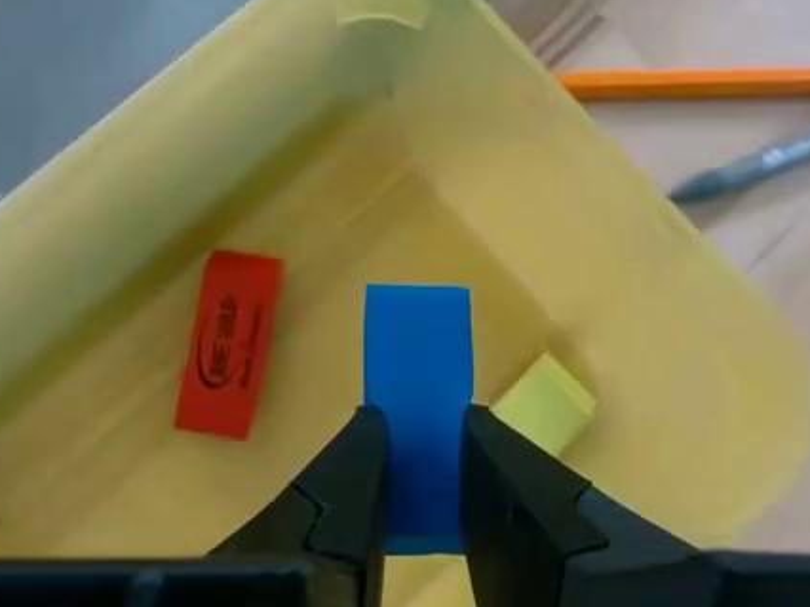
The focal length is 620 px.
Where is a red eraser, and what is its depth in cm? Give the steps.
Position in the image: (227, 343)
Opposite edges: (211, 435), (248, 254)
Span in pixels = √((248 − 211)² + (435 − 254)²) = 185 px
Actual span ≈ 5.1 cm
Distance from the camera = focal length × actual span ÷ span in pixels = 620 × 5.1 ÷ 185 = 17.1 cm
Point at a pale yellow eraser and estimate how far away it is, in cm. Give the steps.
Position in the image: (546, 398)
Opposite edges: (518, 380), (576, 434)
Span in pixels = √((576 − 518)² + (434 − 380)²) = 79 px
Actual span ≈ 2.2 cm
Distance from the camera = focal length × actual span ÷ span in pixels = 620 × 2.2 ÷ 79 = 17.3 cm
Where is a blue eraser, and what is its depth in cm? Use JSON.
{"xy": [417, 398], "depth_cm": 9.9}
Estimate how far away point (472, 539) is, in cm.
8.7
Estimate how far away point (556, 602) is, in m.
0.060
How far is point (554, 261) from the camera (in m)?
0.175
